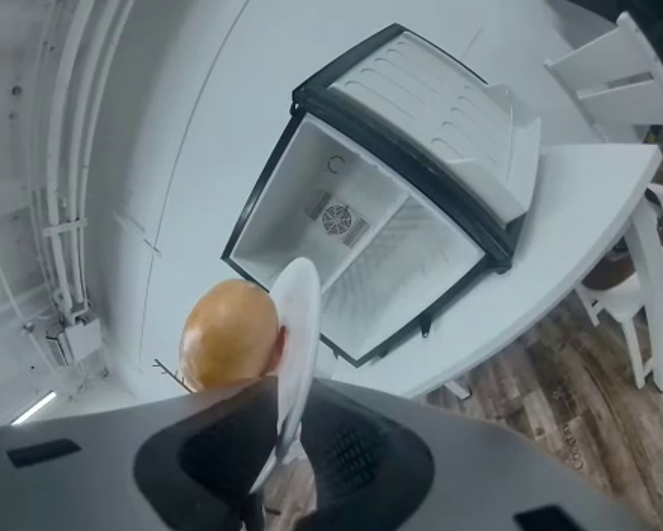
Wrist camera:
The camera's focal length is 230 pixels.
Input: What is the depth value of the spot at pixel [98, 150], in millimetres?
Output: ~1210 mm
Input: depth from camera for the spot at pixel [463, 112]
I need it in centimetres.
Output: ~39.0 cm
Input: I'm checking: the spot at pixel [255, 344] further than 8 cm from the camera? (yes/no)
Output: yes
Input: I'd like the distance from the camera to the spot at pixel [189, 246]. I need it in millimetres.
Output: ~1397 mm
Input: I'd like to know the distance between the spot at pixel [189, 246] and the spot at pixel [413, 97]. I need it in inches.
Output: ~61.3 in
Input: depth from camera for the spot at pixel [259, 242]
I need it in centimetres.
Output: ~62.5 cm
